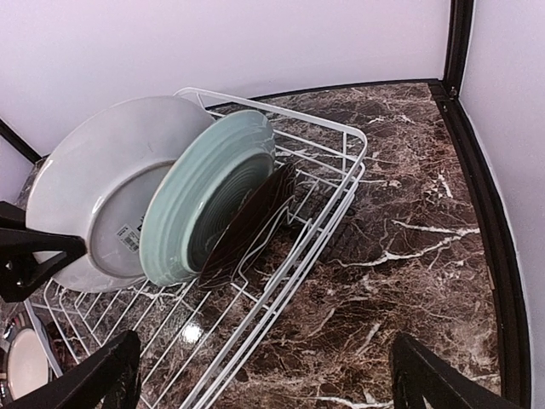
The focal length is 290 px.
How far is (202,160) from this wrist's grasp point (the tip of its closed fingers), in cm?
15.1

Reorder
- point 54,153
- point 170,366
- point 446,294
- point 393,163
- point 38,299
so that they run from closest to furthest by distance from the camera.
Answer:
point 54,153
point 446,294
point 170,366
point 393,163
point 38,299

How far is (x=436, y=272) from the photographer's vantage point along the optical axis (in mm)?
289

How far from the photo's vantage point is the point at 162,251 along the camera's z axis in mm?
222

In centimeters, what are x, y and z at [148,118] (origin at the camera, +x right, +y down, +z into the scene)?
(-8.5, -6.4, 19.7)

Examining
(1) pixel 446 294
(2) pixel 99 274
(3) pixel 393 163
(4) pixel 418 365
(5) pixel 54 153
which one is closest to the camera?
(4) pixel 418 365

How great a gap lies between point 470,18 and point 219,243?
1.649 feet

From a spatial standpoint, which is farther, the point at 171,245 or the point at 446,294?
the point at 446,294

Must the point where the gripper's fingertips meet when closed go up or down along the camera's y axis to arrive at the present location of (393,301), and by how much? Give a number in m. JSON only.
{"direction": "down", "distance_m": 0.054}

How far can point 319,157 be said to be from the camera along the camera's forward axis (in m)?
0.421

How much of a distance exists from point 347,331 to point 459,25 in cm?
49.2

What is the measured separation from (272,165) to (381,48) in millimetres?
345

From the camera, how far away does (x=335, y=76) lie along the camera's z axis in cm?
50.5

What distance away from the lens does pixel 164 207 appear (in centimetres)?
20.4

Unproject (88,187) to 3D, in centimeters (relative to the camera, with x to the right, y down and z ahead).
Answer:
(-12.6, -1.3, 18.2)

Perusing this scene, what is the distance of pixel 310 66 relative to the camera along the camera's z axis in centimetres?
49.3

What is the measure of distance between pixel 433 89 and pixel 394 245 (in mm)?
329

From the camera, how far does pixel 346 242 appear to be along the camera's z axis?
0.343 metres

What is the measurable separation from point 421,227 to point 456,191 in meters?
0.077

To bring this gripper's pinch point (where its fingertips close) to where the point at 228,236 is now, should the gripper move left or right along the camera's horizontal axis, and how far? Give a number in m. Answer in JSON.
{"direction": "left", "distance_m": 0.028}

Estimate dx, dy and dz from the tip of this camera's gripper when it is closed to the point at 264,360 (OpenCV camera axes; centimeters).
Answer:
(-0.1, 12.1, 20.3)

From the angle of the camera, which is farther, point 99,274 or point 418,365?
point 99,274

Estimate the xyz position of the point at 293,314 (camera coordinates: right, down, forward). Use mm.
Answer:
(33, 124, 316)

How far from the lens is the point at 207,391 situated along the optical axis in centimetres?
28.6

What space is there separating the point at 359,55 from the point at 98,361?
548 mm

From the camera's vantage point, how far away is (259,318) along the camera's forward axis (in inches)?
12.78
